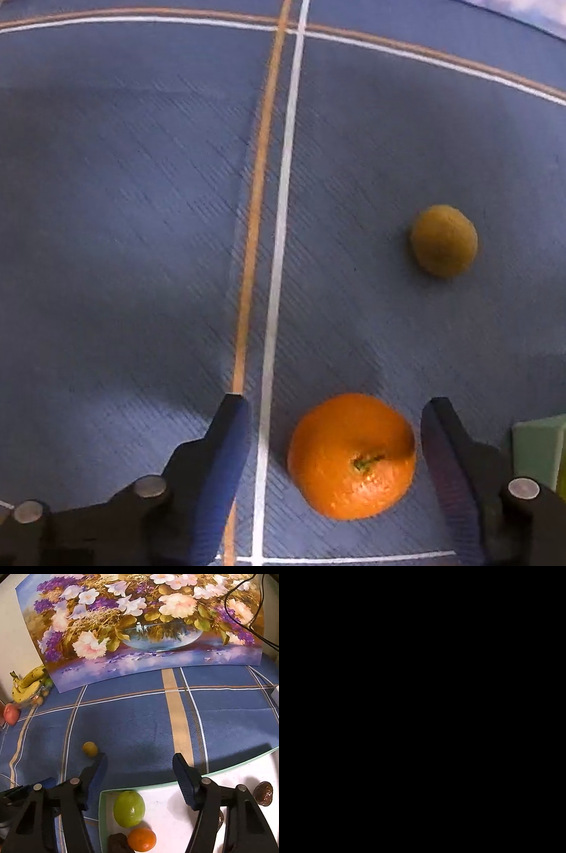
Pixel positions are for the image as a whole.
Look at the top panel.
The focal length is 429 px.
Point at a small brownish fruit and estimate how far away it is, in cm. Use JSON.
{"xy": [442, 241], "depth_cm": 14.2}
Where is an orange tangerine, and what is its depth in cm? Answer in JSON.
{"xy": [351, 454], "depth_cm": 11.0}
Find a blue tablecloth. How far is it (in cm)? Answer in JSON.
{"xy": [47, 220], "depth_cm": 13.4}
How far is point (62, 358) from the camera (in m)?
0.12
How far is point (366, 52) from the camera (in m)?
0.18
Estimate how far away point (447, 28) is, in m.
0.20
